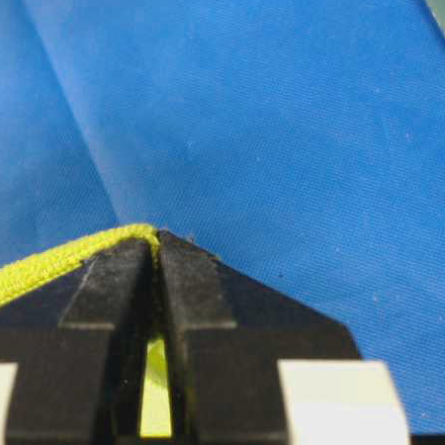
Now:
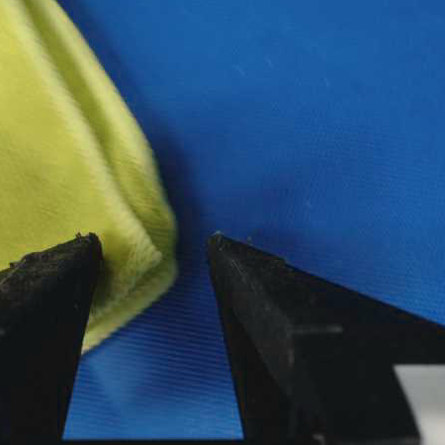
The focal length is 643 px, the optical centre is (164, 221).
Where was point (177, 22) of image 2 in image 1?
[301, 245]
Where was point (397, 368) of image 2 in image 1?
on the gripper
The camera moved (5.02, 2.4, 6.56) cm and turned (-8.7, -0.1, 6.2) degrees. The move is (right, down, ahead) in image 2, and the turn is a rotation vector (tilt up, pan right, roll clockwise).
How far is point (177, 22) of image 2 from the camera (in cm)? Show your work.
Match in image 1: (301, 245)
Lens distortion: small
Corrected for the turn = (301, 245) rotated by (8.7, 0.1, -6.2) degrees = (300, 132)
Disparity in x = 300 − 177 = 123 px
Pixels from centre = 300 − 164 = 136 px
Depth = (focal length × move right − pixels from centre × move ahead) / disparity = (643 × 5.02 − 136 × 6.56) / 123 = (3227.86 − 892.16) / 123 = 2335.7 / 123 = 19.0 cm
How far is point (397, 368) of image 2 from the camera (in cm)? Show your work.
Match in image 1: it moves with the camera, so can't triangulate
Depth ≈ 7.7 cm
